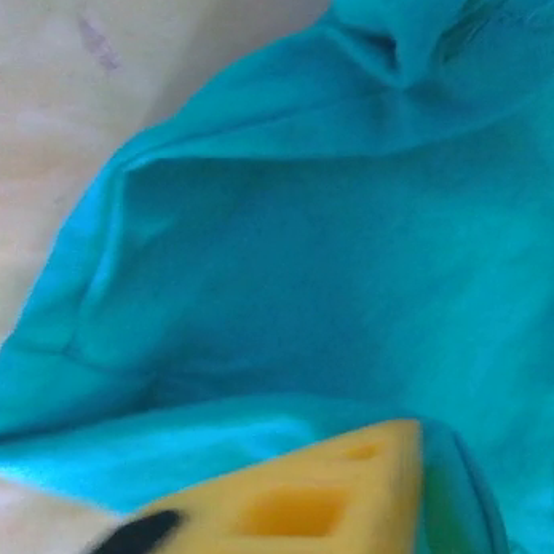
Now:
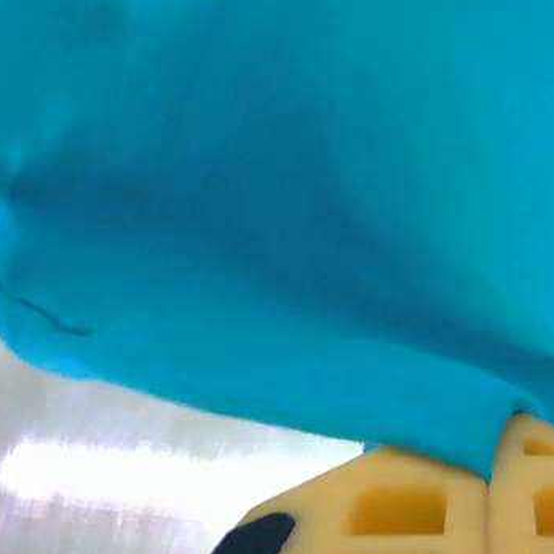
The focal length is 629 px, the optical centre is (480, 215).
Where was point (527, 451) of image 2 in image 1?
on the gripper
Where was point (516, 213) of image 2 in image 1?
out of view
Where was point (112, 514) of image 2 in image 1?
out of view
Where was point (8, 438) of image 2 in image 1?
out of view
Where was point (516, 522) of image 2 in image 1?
on the gripper
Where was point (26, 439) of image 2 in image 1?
out of view
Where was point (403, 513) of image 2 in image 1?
on the gripper
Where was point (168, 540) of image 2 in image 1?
out of view
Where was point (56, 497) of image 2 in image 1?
out of view
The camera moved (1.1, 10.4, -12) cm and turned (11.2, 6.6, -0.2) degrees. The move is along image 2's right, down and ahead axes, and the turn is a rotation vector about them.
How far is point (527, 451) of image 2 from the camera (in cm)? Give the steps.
In image 1: it moves with the camera, so can't triangulate
Estimated depth ≈ 8.1 cm
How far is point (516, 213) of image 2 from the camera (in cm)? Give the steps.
In image 1: out of view, so can't triangulate
Estimated depth ≈ 27.2 cm
